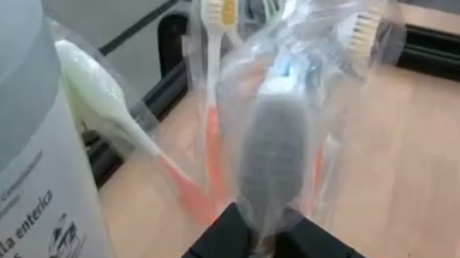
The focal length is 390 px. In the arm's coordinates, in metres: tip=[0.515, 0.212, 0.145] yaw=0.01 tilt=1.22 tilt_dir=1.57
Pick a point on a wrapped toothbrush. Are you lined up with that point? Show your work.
Wrapped toothbrush: pixel (266, 156)
Going straight down, the gripper lands: below the picture
Gap right in the picture ≈ -0.001 m
Gap up in the picture ≈ -0.011 m, after correcting for the viewing angle (in raw pixels, the point is above the landing spot)
Picture right, in the arm's axes = (cos(yaw), sin(yaw)) = (cos(0.01), sin(0.01)) = (1.000, 0.010)
Picture up, in the arm's axes = (-sin(yaw), cos(yaw)) = (-0.010, 1.000)
Move = gap right × picture right + gap up × picture up = -0.001 × (1.000, 0.010) + (-0.011) × (-0.010, 1.000) = (-0.001, -0.011) m
Goal = tip + move = (0.515, 0.212) + (-0.001, -0.011) = (0.514, 0.201) m
Distance to move = √((-0.001)² + (-0.011)²) = 0.011 m
Lined up (within 0.02 m)? 0.011 < 0.02, so yes
